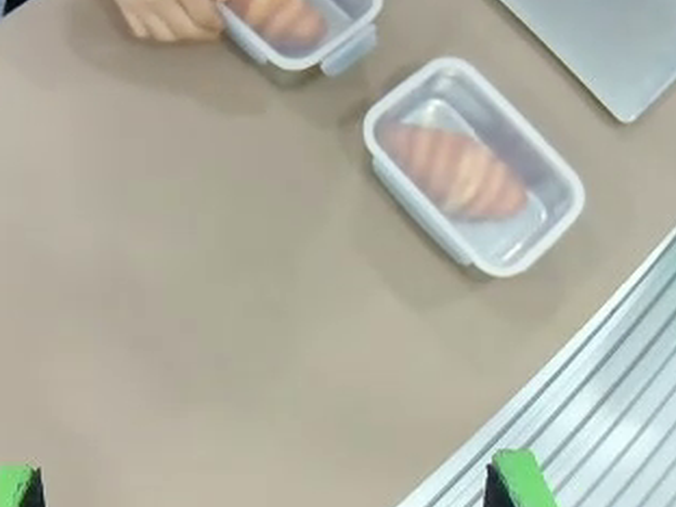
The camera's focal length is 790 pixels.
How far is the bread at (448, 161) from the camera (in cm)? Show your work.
Physical size: about 12.1 cm
Edge pixels: (413, 126), (505, 218)
Apparent size = sqrt((505 - 413)^2 + (218 - 126)^2) = 130 px
Depth = focal length * physical size / apparent size = 790 * 12.1 / 130 = 73.5 cm
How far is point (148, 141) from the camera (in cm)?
71.1
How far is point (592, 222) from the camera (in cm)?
71.9
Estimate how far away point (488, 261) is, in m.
0.64
